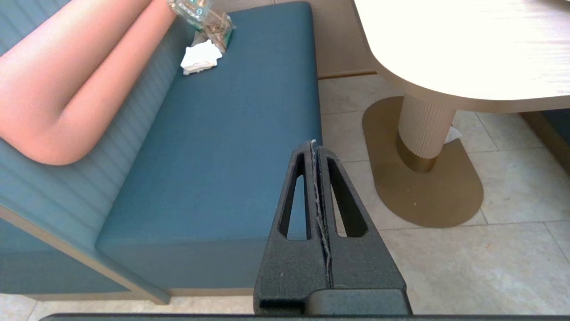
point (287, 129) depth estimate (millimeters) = 782
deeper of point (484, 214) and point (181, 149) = point (484, 214)
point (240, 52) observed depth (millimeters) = 1100
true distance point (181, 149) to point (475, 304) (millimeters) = 959
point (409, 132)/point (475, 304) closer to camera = point (475, 304)
